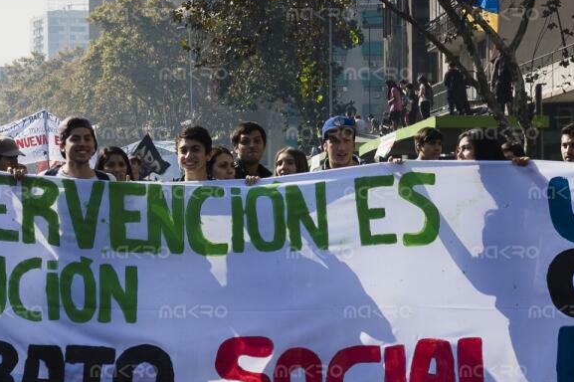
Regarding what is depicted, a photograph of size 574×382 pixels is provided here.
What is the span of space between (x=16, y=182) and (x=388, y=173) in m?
2.04

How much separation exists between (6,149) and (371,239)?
7.20 ft

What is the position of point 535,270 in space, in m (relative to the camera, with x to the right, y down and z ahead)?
(1.33, 0.43, 8.07)

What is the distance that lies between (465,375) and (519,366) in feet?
0.98

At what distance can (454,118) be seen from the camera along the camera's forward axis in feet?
88.3

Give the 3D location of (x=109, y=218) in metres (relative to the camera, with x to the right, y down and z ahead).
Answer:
(-0.97, 0.15, 8.14)

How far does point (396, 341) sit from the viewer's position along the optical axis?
789 centimetres

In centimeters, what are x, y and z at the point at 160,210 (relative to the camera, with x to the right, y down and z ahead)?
(-70, 11, 819)

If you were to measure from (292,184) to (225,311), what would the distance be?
829 millimetres

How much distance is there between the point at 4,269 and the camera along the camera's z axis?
26.2ft

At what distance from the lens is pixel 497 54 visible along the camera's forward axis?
2782 centimetres

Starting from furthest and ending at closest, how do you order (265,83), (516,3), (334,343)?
1. (265,83)
2. (516,3)
3. (334,343)

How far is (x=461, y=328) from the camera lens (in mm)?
7944

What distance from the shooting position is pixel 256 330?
7.89 metres

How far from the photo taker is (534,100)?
40700mm

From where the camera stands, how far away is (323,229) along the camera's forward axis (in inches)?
319

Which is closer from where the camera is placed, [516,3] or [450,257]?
[450,257]

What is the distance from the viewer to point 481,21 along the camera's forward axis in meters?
24.2

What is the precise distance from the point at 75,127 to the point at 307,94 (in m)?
19.8

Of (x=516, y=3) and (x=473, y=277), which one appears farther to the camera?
(x=516, y=3)

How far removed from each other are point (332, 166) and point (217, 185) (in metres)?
1.73

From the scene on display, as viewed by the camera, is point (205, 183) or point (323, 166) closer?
point (205, 183)

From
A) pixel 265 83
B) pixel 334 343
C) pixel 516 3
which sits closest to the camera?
pixel 334 343
